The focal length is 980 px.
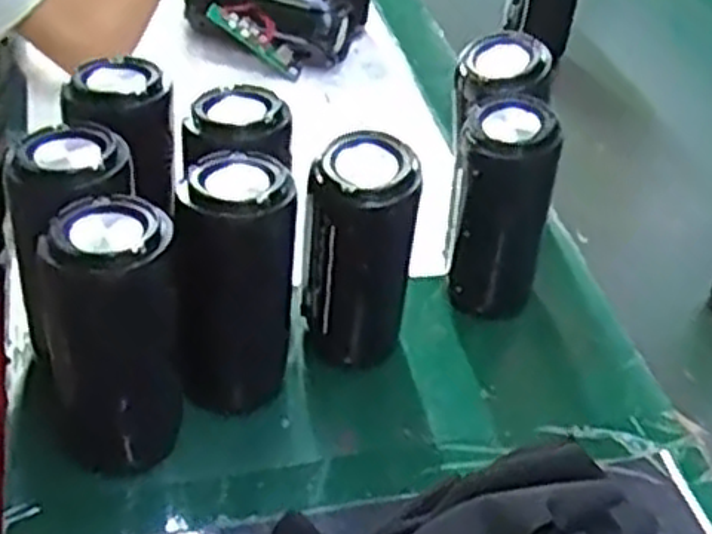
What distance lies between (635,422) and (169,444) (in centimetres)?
28.0

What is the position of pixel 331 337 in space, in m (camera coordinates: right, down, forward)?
(-0.015, 0.043, 0.597)

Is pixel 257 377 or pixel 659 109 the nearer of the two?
pixel 257 377

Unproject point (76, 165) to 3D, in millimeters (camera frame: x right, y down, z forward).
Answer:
(-139, -51, 485)

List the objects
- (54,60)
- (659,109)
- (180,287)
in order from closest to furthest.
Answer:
(180,287) → (54,60) → (659,109)

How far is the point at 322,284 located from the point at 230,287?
0.072 m

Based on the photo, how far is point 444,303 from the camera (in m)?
0.667

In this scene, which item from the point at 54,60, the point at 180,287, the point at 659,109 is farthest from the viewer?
the point at 659,109

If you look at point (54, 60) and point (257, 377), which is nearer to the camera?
point (257, 377)

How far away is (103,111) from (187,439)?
18.5 centimetres

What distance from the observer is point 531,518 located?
0.411 m

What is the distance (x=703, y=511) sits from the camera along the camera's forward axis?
56.4cm

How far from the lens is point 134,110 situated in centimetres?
52.5

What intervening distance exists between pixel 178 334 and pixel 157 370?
0.080 feet

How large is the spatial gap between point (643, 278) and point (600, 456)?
1.110ft

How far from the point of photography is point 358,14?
0.823m

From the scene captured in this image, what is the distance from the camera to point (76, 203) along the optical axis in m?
0.462

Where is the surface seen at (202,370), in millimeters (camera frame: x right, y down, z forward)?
(-83, 55, 533)

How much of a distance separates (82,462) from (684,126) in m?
0.590

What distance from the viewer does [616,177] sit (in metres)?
0.863

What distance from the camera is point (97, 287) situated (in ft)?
1.470

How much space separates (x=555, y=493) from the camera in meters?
0.420

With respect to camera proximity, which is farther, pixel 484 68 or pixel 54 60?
pixel 54 60
